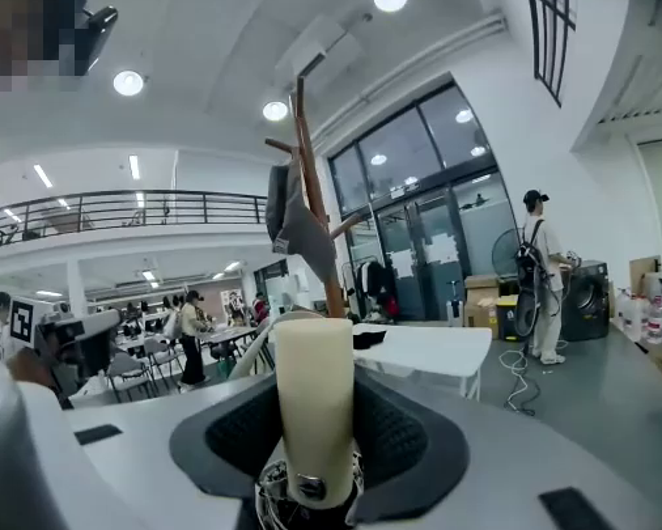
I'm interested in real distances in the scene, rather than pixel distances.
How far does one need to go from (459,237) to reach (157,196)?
617.5 cm

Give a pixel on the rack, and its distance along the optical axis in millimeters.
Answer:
(312, 166), 417 millimeters

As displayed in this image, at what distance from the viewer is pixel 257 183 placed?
202.98 inches

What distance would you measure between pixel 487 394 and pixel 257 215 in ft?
17.874

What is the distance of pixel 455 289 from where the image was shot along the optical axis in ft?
10.590

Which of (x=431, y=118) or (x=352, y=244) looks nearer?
(x=431, y=118)

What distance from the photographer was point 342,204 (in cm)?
513.4

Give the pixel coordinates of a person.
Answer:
(539, 278)

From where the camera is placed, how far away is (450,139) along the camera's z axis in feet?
10.048

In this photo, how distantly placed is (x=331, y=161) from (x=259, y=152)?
7.194ft

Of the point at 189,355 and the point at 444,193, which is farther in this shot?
the point at 444,193

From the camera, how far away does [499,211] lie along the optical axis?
269.0 centimetres

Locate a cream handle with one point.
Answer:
[315,395]

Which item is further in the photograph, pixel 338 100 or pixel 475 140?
pixel 338 100

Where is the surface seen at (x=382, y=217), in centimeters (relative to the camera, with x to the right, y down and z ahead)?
(115.3, -105.6, 430.8)

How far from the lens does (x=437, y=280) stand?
11.695 feet

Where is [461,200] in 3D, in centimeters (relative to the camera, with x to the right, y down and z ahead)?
(231.3, -116.1, 312.1)

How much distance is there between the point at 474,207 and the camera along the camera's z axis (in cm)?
297.4

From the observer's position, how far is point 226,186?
15.036 feet

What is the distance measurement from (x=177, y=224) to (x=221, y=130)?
2793 millimetres
